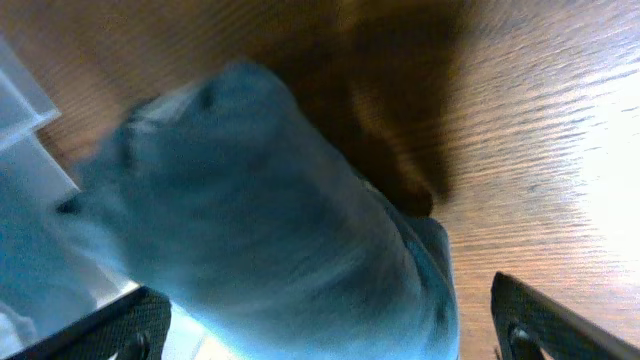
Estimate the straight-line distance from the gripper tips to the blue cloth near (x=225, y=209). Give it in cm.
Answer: About 4.4 cm
